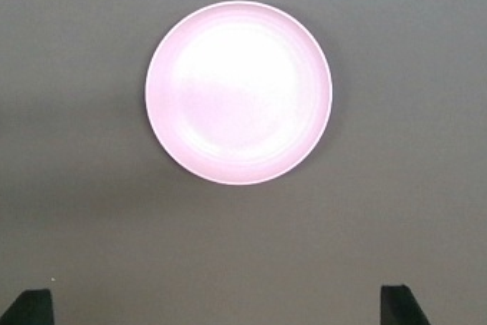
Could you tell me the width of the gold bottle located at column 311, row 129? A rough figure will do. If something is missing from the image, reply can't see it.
can't see it
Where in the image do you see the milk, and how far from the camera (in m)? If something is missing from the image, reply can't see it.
can't see it
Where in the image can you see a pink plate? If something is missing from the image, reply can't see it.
column 238, row 95
